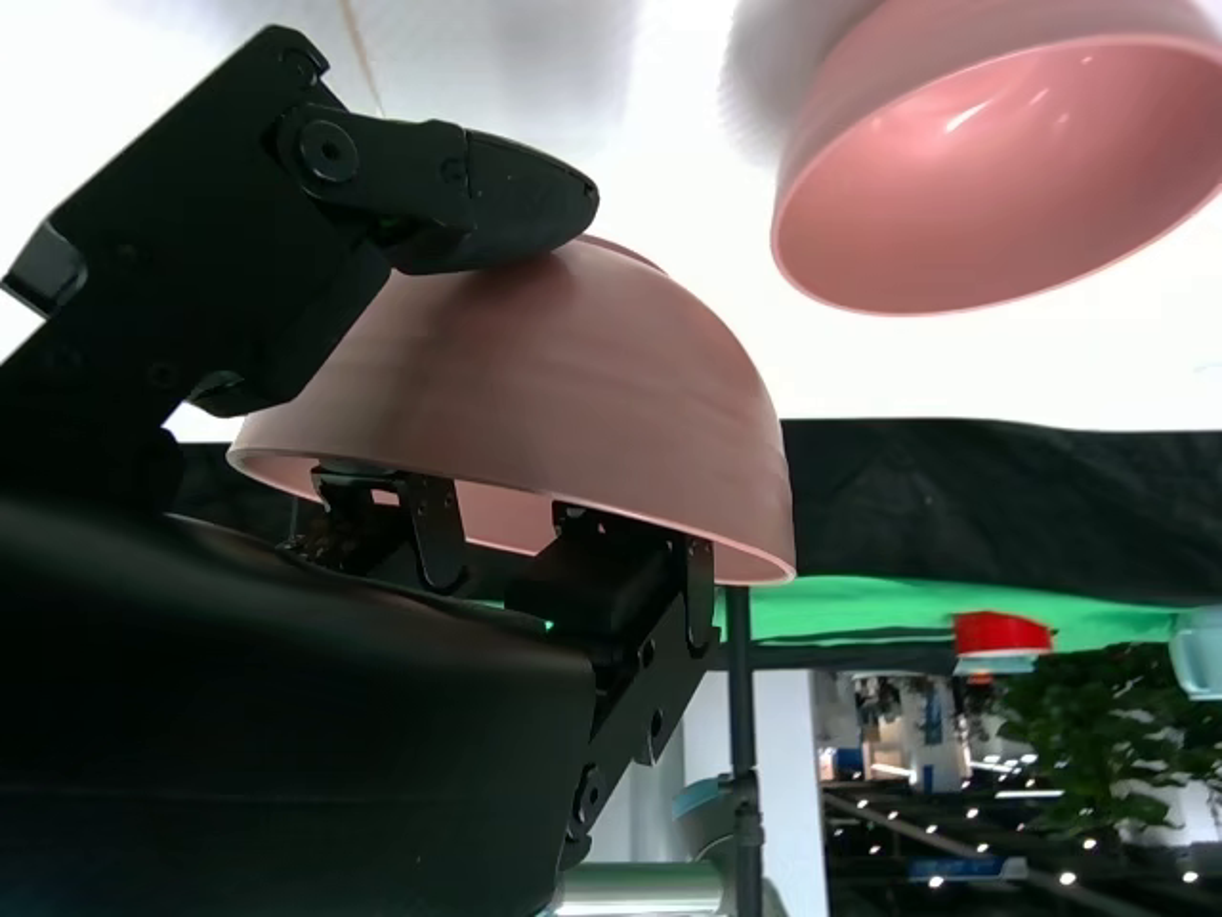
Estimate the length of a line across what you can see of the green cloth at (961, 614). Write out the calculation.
True span ≈ 45.1 cm
Opposite edges: (752, 609), (1172, 621)
Apparent span = √((1172 − 752)² + (621 − 609)²) = 420 px
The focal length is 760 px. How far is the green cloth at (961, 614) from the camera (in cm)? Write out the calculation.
Distance from the camera = focal length × true span ÷ apparent span = 760 × 45.1 ÷ 420 = 81.6 cm
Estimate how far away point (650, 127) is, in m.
0.254
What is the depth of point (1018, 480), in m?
0.761
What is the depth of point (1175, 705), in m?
2.743
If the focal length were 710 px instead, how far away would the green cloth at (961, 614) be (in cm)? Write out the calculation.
Distance from the camera = focal length × true span ÷ apparent span = 710 × 45.1 ÷ 420 = 76.2 cm
